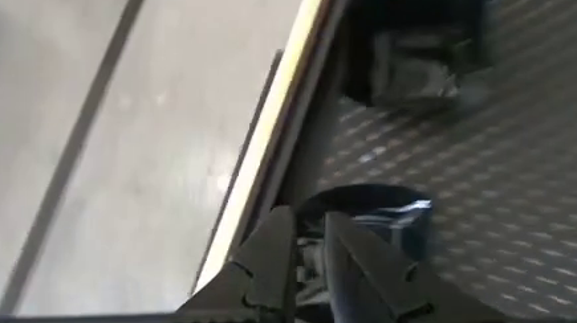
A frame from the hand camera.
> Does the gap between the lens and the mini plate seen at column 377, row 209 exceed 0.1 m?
yes
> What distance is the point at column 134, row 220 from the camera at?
I'd say 1.328 m.
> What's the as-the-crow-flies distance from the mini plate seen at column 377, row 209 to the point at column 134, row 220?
Around 1.201 m.
